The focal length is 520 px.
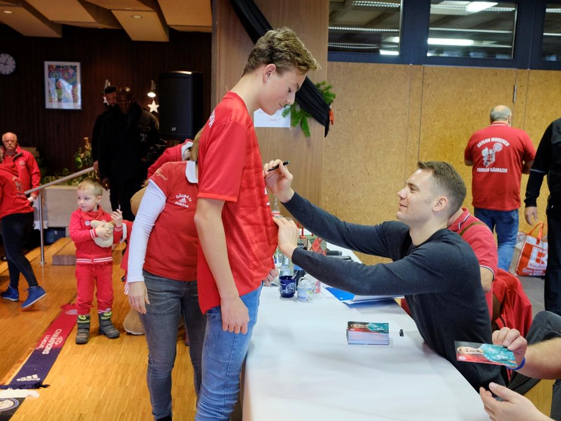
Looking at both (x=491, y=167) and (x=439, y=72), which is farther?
(x=439, y=72)

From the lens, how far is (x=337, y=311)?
2011mm

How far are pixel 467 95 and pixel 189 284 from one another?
4.95m

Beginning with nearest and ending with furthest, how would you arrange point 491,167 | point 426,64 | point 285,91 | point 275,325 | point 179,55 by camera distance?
1. point 285,91
2. point 275,325
3. point 491,167
4. point 426,64
5. point 179,55

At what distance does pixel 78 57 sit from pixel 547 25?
7.10 m

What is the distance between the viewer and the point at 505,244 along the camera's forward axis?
15.1 ft

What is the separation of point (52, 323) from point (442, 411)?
3580 millimetres

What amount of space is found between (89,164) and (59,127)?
1347 millimetres

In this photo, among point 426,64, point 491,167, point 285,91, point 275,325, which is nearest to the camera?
point 285,91

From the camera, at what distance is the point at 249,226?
148 cm

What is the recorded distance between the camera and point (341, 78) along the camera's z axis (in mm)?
5833

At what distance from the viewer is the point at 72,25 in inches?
335

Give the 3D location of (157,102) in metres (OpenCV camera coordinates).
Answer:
(-2.13, -1.86, 9.00)

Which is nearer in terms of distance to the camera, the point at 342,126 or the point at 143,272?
the point at 143,272

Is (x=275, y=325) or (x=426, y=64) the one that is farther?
(x=426, y=64)

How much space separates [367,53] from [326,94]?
213cm

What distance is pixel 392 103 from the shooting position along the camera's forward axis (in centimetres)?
593

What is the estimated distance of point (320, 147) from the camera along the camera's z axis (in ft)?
13.5

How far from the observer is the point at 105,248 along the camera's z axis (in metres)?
3.78

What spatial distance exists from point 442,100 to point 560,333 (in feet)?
15.3

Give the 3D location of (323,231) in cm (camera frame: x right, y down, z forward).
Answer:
(17, 8, 204)

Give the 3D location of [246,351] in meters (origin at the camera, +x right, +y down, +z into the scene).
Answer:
(-0.10, 0.43, 1.57)

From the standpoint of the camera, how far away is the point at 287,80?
148 centimetres
